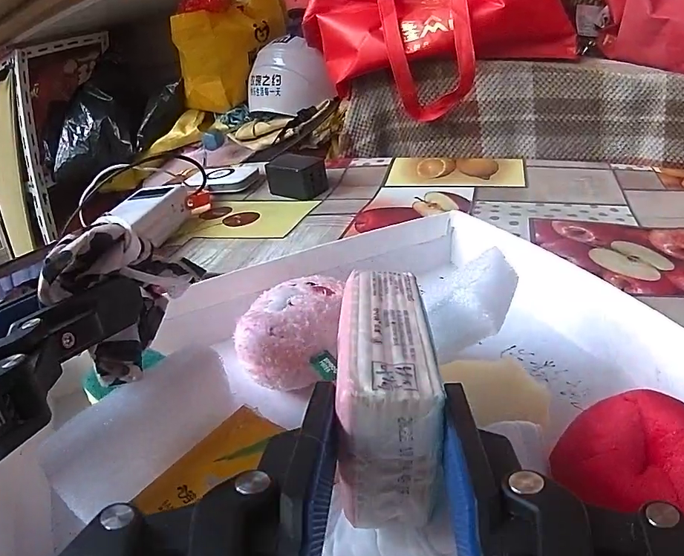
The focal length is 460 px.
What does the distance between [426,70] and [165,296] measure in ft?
1.82

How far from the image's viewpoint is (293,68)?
0.78m

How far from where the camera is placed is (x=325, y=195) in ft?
1.66

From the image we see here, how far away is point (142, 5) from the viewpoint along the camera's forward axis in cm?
80.0

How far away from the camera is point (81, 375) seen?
9.44 inches

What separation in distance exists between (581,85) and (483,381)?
1.780 feet

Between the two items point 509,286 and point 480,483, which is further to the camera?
point 509,286

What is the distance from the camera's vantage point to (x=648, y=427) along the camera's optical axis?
0.12 m

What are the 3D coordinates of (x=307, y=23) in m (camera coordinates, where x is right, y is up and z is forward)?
(-0.064, 0.411, 0.662)

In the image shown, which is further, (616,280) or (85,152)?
(85,152)

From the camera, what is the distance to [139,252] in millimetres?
161

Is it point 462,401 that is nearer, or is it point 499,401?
point 462,401

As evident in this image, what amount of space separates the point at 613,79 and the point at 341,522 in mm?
634

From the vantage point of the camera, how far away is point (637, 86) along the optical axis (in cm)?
49.2

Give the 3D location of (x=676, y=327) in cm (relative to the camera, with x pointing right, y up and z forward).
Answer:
(15.4, -2.3, 17.1)

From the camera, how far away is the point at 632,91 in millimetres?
499

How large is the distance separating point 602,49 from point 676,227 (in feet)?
1.41

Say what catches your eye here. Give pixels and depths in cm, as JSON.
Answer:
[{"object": "pink tissue pack", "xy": [390, 367], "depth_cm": 10.8}, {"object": "pink sponge ball", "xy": [286, 331], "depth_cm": 20.9}, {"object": "red plush apple", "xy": [637, 453], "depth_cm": 11.6}, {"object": "yellow packet", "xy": [203, 462], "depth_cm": 15.6}]
